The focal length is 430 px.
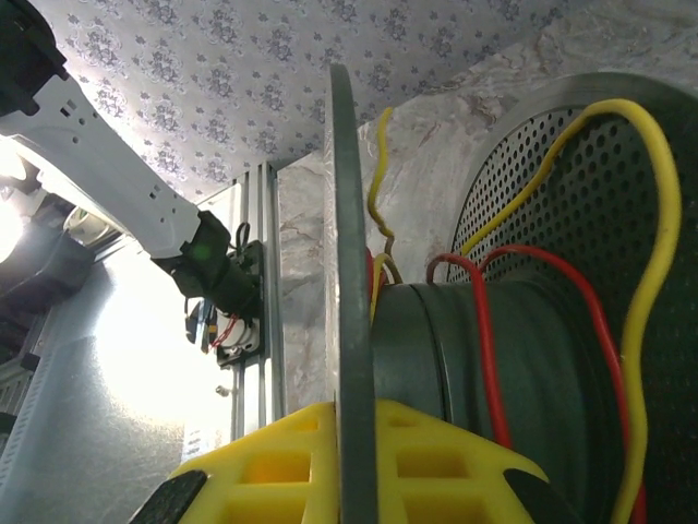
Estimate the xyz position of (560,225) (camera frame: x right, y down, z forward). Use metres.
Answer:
(0.075, -0.013, 0.153)

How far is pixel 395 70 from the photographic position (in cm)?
72.2

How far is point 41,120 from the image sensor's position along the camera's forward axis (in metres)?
0.341

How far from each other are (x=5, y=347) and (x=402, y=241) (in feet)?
2.781

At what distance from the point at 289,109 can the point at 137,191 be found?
39.3 centimetres

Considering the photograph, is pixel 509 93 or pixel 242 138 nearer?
pixel 509 93

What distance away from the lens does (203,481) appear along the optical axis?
0.061m

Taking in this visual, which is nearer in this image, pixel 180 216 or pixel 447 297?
pixel 447 297

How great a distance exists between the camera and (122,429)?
568 millimetres

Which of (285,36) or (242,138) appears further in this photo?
(242,138)

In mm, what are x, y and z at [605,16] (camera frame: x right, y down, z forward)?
(358, -344, 591)

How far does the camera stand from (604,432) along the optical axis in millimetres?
125

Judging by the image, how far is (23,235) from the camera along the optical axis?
78.4 centimetres

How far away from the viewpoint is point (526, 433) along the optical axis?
12.1 cm

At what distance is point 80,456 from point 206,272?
33.2 centimetres

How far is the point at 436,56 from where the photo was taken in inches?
28.12

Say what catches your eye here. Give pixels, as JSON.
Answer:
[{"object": "yellow cable", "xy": [651, 275]}, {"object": "red cable", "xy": [485, 338]}]

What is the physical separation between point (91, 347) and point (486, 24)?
856mm
